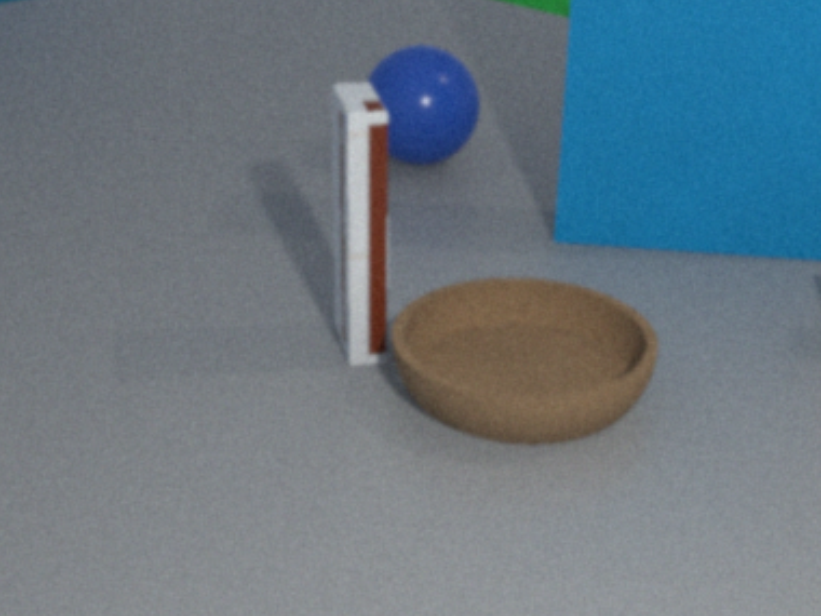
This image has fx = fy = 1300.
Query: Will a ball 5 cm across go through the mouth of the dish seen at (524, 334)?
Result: Yes.
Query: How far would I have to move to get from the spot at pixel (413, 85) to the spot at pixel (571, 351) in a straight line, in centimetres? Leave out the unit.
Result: 23
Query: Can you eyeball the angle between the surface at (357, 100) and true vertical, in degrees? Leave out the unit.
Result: 89
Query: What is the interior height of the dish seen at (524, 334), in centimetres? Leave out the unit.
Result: 2
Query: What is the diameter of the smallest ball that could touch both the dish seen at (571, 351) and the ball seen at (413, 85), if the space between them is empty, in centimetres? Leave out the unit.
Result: 18
